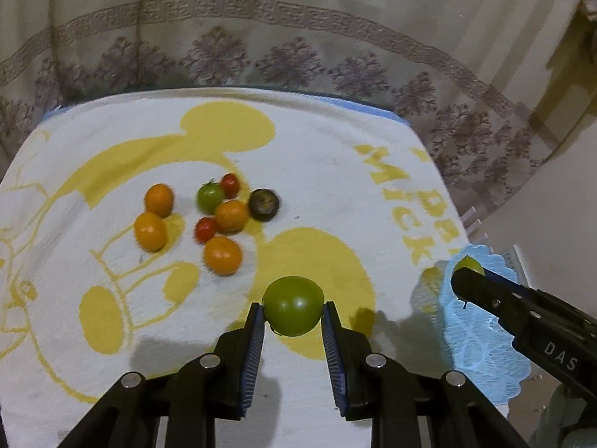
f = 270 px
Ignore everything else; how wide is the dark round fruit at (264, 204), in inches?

Approx. 1.5in

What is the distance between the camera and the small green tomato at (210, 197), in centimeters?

Approx. 28.7cm

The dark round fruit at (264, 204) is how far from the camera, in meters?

Approx. 0.303m

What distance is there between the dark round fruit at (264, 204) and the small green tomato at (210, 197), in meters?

Approx. 0.063m

